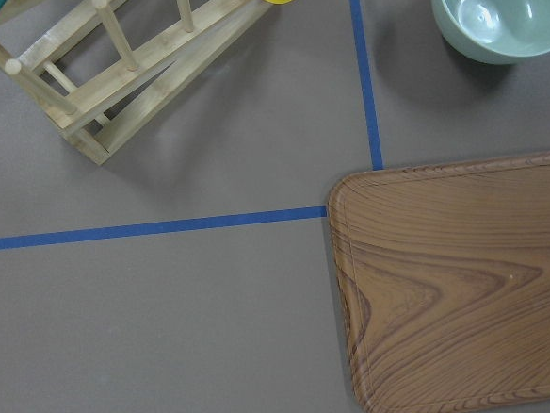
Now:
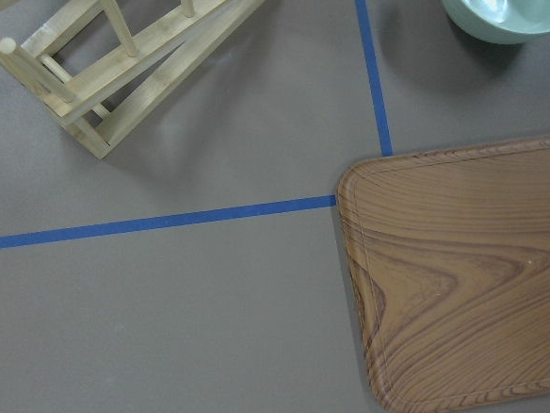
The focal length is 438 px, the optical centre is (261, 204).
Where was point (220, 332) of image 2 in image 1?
[211, 336]
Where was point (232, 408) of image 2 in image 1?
[220, 409]
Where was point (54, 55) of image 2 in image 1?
[56, 61]
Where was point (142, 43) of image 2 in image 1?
[142, 58]
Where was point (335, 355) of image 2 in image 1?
[321, 360]
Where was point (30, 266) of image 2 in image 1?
[29, 267]
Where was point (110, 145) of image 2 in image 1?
[109, 152]
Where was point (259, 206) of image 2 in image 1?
[252, 215]
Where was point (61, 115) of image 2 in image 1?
[63, 127]
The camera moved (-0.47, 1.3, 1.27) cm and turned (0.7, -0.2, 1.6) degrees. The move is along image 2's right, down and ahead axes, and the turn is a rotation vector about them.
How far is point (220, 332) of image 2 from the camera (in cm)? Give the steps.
Same point in image 1: (211, 336)
Lens distortion: small
Corrected for the turn = (211, 336) rotated by (-0.7, 0.2, -1.6) degrees = (216, 343)
Disparity in y = 343 - 332 = 11 px
Pixels from centre = 343 - 204 = 139 px
Depth = (focal length * move down - pixels from centre * move ahead) / disparity = (438 * 1.3 - 139 * 1.27) / 11 = (569.4 - 176.53) / 11 = 392.87 / 11 = 35.7 cm
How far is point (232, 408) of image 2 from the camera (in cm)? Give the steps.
Same point in image 1: (220, 409)
Lens distortion: small
Corrected for the turn = (220, 409) rotated by (-0.7, 0.2, -1.6) degrees = (227, 417)
Disparity in y = 417 - 408 = 9 px, too small to triangulate
Depth by eye ≈ 35.6 cm
